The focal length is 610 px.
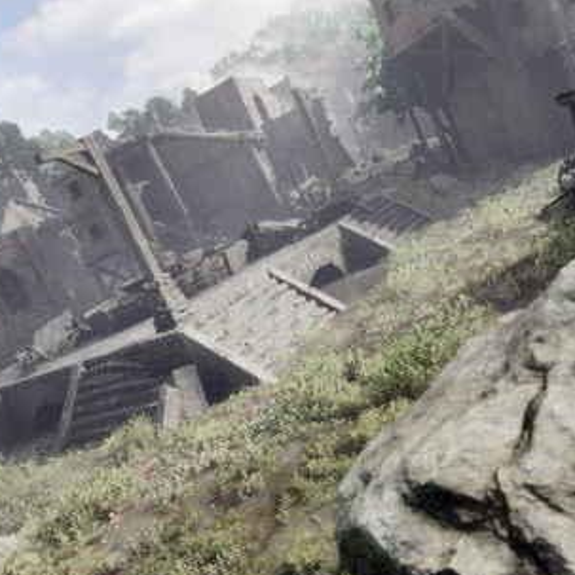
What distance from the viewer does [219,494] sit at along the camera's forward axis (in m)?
8.77

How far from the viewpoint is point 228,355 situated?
42.5ft

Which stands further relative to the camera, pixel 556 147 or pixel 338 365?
pixel 556 147

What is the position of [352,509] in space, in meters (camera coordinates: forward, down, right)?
(3.52, 1.27, 0.37)

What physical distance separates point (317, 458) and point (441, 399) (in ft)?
14.9

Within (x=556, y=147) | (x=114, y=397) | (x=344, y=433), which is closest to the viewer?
(x=344, y=433)

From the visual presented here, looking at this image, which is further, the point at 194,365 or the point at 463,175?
the point at 463,175

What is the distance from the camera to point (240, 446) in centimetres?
1006

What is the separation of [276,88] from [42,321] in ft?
132

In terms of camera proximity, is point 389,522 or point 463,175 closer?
point 389,522

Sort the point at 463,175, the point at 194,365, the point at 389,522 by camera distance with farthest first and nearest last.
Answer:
the point at 463,175 > the point at 194,365 > the point at 389,522

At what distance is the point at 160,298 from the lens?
1415 centimetres

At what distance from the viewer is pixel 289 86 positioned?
2506 inches

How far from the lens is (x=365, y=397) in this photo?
30.6 ft

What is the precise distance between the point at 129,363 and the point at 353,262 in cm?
834

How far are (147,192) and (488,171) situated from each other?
896 inches

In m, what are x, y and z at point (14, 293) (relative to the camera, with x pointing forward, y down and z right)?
(42.71, 0.35, -18.92)

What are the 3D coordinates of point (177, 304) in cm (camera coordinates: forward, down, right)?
(1435, 39, -258)

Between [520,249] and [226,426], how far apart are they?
296 inches

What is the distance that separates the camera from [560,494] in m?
2.98

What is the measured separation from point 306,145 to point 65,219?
22.2 m

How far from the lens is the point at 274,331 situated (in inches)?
568

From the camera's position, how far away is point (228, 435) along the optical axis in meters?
10.6
